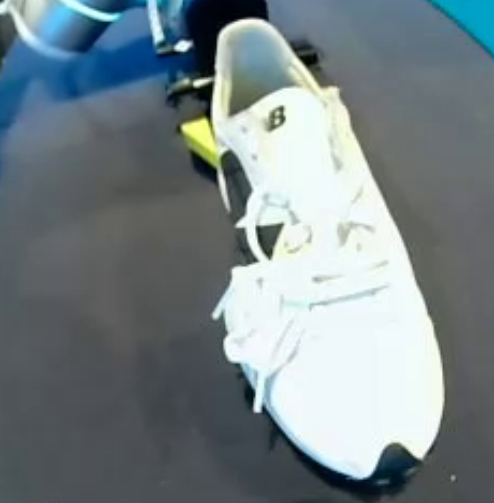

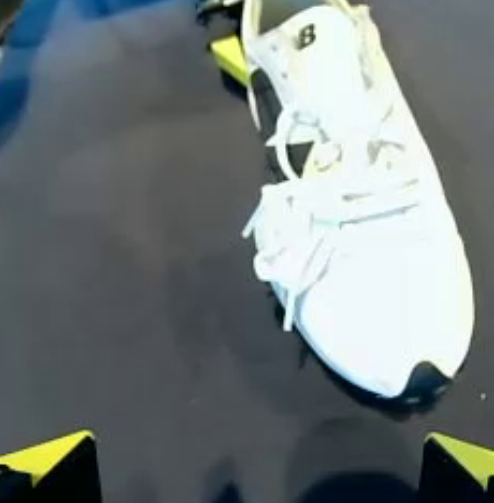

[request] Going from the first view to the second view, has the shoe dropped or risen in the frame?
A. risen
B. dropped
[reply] A. risen
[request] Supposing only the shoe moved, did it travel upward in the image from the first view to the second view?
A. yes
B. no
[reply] A. yes
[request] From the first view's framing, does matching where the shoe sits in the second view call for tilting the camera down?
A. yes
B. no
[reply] A. yes
